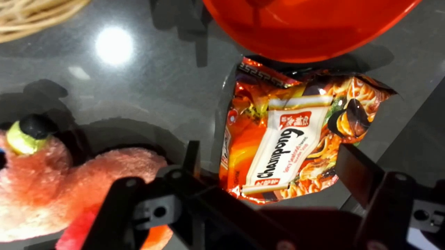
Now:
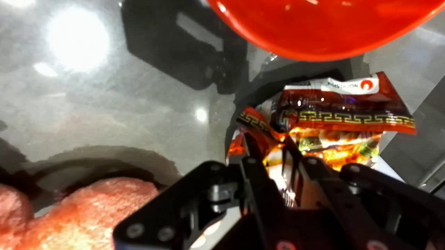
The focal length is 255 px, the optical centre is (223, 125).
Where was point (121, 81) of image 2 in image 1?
[151, 69]
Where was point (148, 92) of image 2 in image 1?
[169, 80]
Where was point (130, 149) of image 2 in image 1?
[150, 126]
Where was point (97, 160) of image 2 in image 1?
[124, 131]
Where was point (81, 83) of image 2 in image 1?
[122, 67]
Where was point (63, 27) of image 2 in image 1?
[117, 27]
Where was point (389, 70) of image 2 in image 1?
hidden
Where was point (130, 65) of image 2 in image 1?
[159, 58]
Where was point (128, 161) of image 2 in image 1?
[147, 136]
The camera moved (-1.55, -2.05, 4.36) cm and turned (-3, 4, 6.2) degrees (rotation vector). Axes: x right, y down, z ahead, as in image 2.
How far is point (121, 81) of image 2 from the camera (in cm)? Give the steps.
Match in image 1: (151, 69)
Lens distortion: small
With the camera's turn undone = (151, 69) rotated by (3, -4, -6.2) degrees = (124, 63)
Disparity in y = 63 − 81 = -18 px
Pixels from centre = 63 − 125 = -62 px
Depth = (focal length × move down − pixels from centre × move ahead) / disparity = (255 × (-2.05) − (-62) × 4.36) / (-18) = (-522.75 − (-270.32)) / (-18) = -252.43 / (-18) = 14.0 cm
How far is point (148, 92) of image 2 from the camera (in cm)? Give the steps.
Match in image 1: (169, 80)
Lens distortion: small
With the camera's turn undone = (169, 80) rotated by (3, -4, -6.2) degrees = (144, 72)
Disparity in y = 72 − 92 = -20 px
Pixels from centre = 72 − 125 = -53 px
Depth = (focal length × move down − pixels from centre × move ahead) / disparity = (255 × (-2.05) − (-53) × 4.36) / (-20) = (-522.75 − (-231.08)) / (-20) = -291.67 / (-20) = 14.6 cm
